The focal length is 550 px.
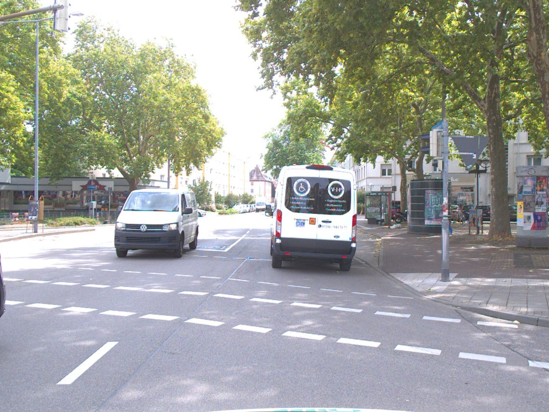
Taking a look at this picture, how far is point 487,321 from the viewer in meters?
7.78

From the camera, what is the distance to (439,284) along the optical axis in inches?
452

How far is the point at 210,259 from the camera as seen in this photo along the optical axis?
15.9 metres

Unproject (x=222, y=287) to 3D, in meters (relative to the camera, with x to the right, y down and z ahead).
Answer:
(-0.96, 1.45, 10.31)

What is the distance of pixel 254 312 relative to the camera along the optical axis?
7.95m

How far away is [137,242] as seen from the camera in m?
15.5

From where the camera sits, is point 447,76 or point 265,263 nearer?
point 265,263

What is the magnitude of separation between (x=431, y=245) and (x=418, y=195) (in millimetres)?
8578

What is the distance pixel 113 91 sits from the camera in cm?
5143

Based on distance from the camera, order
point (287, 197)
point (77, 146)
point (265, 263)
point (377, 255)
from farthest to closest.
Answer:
point (77, 146) → point (377, 255) → point (265, 263) → point (287, 197)

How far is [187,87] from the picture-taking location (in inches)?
2045

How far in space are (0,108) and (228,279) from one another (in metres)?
24.0

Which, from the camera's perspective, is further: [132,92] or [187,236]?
[132,92]

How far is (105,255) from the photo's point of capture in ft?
54.8

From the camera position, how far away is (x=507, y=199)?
75.5ft

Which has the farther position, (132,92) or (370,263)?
(132,92)

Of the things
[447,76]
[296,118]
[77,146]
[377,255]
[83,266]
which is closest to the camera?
[83,266]

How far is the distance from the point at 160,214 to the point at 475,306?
1000cm

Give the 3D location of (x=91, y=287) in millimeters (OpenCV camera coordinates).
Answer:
(-3316, 1413, 10132)

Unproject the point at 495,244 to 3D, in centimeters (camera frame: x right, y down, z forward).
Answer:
(834, 141, 2074)

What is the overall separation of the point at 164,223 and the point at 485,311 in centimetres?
978

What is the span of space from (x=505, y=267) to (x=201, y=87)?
4232 cm

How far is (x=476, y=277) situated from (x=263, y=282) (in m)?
4.73
